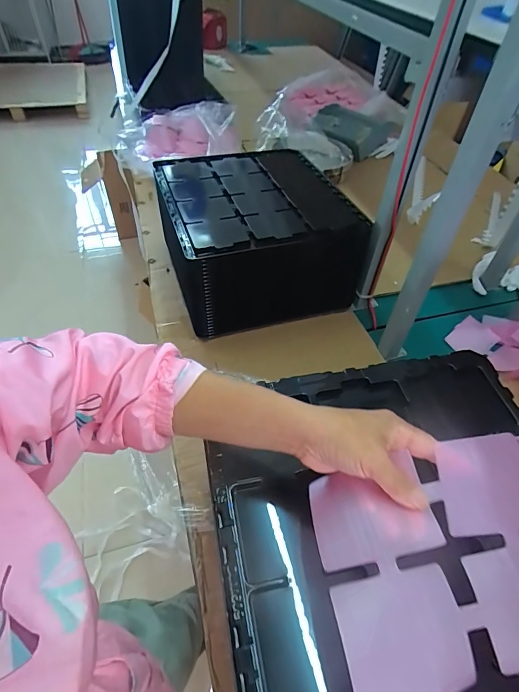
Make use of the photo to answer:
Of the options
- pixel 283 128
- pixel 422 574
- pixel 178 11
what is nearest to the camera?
pixel 422 574

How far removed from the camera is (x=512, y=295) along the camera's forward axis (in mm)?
899

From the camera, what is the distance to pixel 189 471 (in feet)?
1.876

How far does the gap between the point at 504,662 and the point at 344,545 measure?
4.83 inches

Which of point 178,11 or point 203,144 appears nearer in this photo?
point 203,144

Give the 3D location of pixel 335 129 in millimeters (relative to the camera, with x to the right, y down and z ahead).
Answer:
(266, -759, 1338)

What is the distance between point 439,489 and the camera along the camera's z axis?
29.8 cm

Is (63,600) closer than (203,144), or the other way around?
(63,600)

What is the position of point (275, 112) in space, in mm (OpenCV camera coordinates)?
(48, -717, 1169)

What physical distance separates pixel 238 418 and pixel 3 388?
15.6cm

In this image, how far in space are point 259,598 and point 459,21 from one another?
27.27 inches

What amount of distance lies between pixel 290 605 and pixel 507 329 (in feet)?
2.387

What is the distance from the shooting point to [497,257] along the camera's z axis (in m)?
0.872

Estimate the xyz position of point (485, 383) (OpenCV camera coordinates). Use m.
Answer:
(0.255, 0.042, 0.431)

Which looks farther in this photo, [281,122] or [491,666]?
[281,122]

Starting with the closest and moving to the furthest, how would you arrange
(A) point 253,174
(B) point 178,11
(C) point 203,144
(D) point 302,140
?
(A) point 253,174 → (D) point 302,140 → (C) point 203,144 → (B) point 178,11

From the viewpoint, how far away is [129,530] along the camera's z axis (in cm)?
119.1

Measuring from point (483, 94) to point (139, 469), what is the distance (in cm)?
73.7

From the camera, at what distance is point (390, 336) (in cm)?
70.1

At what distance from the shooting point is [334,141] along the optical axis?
1.313 meters

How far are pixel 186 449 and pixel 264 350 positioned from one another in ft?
0.850

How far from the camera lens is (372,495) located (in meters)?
0.299

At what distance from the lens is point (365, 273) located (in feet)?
2.505
